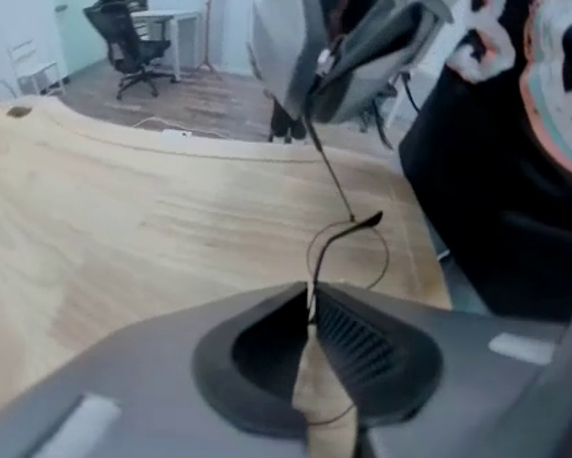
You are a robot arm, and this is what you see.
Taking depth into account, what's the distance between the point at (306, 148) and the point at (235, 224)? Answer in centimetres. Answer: 13.5 centimetres
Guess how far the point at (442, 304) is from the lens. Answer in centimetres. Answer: 14.8 centimetres
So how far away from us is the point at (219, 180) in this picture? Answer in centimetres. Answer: 17.3 centimetres
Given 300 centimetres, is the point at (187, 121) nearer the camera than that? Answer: yes
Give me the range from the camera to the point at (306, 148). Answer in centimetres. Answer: 22.8 centimetres
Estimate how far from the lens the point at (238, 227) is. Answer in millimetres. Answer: 153 millimetres
